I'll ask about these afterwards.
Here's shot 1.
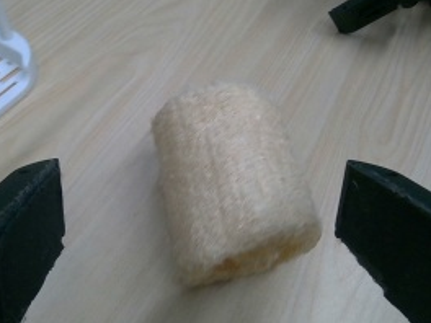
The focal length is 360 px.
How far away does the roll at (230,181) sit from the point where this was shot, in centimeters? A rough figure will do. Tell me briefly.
13 centimetres.
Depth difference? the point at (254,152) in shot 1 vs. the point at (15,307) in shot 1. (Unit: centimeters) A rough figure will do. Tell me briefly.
That's about 8 centimetres.
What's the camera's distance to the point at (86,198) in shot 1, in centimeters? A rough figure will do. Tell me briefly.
Close to 18 centimetres.
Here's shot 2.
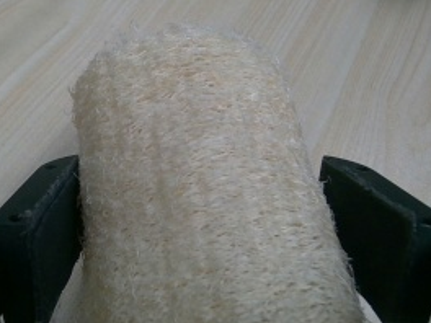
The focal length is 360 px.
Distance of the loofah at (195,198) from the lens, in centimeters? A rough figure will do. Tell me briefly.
6 centimetres, roughly.
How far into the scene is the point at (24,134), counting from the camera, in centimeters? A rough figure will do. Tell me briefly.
13 centimetres.
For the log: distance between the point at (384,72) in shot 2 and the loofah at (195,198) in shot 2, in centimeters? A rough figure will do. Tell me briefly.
Roughly 15 centimetres.
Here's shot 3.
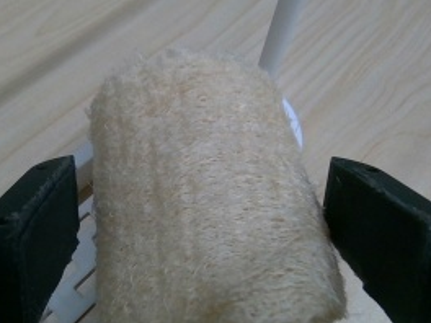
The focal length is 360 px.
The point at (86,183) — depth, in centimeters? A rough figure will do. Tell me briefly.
It's about 13 centimetres away.
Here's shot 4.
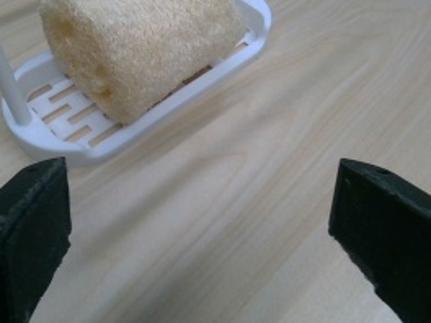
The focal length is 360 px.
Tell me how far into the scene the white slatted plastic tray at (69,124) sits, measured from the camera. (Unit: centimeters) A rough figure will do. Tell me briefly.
About 17 centimetres.
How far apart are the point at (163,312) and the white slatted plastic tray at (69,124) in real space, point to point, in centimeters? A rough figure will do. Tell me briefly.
10 centimetres
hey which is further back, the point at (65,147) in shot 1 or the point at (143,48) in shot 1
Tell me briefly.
The farther one is the point at (143,48) in shot 1.
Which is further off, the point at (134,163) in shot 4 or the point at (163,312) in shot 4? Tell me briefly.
That's the point at (134,163) in shot 4.
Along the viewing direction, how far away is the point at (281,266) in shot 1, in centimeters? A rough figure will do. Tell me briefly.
It's roughly 18 centimetres from the lens.
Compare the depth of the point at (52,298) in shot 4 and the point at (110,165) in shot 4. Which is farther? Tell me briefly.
That would be the point at (110,165) in shot 4.
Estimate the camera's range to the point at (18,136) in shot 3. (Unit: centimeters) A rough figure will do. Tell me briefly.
That's 15 centimetres.
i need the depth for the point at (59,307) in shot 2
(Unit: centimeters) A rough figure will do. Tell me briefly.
I'd estimate 9 centimetres.
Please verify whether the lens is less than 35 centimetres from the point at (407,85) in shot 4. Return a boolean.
true
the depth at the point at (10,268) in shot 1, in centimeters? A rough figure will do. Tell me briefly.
Around 7 centimetres.
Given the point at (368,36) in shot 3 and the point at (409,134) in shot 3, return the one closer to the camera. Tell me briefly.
Going with the point at (409,134) in shot 3.
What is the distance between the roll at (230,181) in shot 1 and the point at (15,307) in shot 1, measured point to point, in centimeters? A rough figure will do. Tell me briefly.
I'd say 8 centimetres.
